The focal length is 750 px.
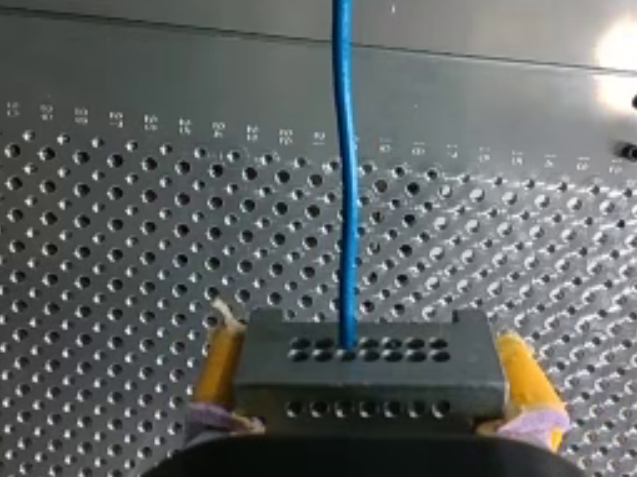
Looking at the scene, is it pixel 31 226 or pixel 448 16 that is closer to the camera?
pixel 448 16

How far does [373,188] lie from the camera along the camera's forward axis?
455 mm

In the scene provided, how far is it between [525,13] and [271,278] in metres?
0.219

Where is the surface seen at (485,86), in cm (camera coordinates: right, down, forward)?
(9.7, -8.9, 43.3)

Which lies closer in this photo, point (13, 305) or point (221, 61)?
point (221, 61)

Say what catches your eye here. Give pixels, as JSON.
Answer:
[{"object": "connector", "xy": [370, 373]}]

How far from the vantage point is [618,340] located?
1.571 feet

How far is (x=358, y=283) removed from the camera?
474 millimetres

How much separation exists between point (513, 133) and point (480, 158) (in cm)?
2.4

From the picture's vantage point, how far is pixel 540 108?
43.6 centimetres

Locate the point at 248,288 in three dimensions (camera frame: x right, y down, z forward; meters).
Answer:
(-0.044, 0.032, 0.478)

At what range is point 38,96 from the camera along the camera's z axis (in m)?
0.447

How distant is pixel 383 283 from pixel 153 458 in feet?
0.659

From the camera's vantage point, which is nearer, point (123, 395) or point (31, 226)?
point (31, 226)

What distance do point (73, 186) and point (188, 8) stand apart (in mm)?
127

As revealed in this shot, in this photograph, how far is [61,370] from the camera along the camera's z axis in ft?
1.646

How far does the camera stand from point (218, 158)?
45.4 cm

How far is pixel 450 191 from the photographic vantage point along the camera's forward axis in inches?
17.99
